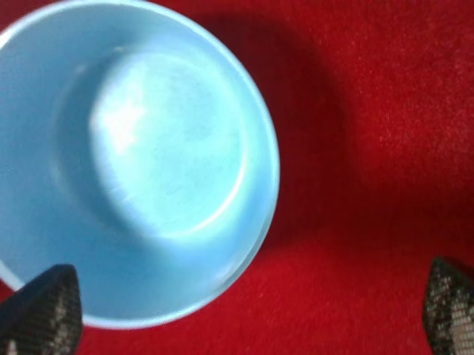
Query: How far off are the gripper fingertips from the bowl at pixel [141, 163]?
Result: 11.4 cm
